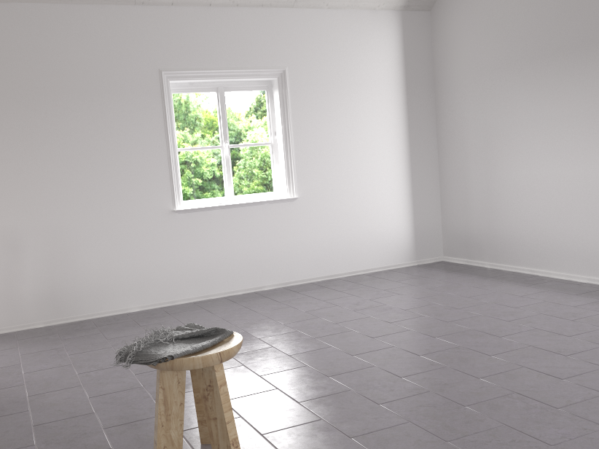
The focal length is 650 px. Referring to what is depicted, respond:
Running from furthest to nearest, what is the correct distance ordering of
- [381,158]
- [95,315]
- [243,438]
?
[381,158] → [95,315] → [243,438]

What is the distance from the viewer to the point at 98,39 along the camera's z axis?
543 cm

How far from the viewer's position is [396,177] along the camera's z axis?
22.3 feet

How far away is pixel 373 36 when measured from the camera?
6.60m

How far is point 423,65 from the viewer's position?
687 centimetres

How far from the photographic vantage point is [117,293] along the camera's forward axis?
18.3 feet

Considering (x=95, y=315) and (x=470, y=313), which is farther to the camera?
(x=95, y=315)

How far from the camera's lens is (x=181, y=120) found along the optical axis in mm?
5980

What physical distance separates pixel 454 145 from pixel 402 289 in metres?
1.86

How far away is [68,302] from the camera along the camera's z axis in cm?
541

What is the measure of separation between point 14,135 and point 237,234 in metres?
2.10

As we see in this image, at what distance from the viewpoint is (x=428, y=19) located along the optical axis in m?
6.88

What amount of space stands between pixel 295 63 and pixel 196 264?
7.04ft

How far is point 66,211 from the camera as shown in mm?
5371

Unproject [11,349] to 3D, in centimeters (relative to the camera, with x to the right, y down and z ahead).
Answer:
(-212, 92, 464)

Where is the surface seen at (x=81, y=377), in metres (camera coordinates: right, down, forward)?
(-1.32, 0.93, 3.84)

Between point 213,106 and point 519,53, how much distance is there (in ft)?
9.17

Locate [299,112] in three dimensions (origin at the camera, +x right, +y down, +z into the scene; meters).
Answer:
(-0.01, -1.08, 6.28)

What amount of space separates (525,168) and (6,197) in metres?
4.48

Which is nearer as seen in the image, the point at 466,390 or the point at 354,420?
the point at 354,420

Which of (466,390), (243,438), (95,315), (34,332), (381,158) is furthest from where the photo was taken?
(381,158)

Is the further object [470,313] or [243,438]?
[470,313]

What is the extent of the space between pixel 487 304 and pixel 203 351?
301cm
